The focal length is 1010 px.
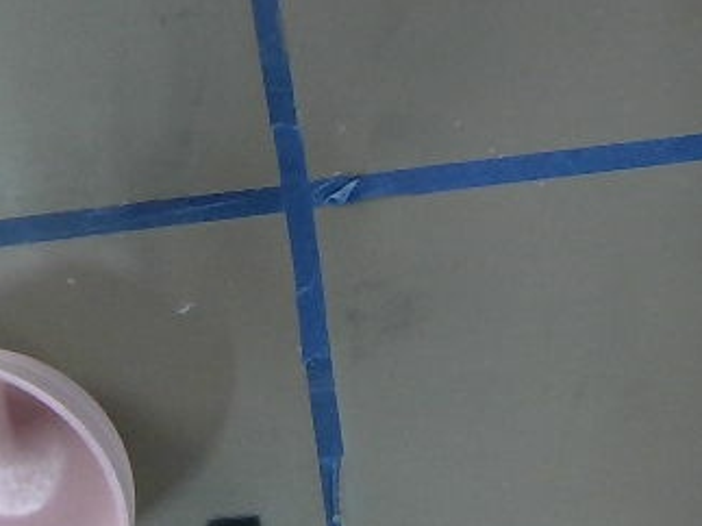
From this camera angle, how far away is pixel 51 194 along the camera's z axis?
376 millimetres

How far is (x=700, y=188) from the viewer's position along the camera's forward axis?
14.05 inches

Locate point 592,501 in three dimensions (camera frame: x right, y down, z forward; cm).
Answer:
(9.3, 9.2, 39.1)

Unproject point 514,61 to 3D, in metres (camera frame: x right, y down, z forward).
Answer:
(0.057, -0.071, 0.351)

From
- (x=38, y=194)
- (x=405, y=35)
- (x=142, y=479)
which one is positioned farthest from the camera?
(x=142, y=479)

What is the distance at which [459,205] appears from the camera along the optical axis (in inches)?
14.38

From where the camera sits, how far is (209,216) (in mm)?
373

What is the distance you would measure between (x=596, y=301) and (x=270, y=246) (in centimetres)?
12.2

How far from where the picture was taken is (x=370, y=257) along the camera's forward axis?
1.223 feet

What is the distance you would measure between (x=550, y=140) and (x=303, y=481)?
16.0cm

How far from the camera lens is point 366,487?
39.6 centimetres

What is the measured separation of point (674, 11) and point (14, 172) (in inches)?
9.50

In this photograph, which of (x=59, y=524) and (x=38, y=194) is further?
(x=59, y=524)

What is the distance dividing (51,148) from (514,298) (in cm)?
17.4

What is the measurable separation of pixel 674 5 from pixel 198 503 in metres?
0.256

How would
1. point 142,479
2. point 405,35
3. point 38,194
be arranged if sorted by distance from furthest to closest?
point 142,479, point 38,194, point 405,35

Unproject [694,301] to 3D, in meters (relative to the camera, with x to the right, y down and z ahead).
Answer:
(0.128, 0.015, 0.368)

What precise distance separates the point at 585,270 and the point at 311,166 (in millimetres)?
107

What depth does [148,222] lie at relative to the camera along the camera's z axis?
1.232ft

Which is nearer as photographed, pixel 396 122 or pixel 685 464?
pixel 396 122

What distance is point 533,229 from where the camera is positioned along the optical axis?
365 mm

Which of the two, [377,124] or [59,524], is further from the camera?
[59,524]

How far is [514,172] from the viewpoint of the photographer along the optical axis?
0.361 metres
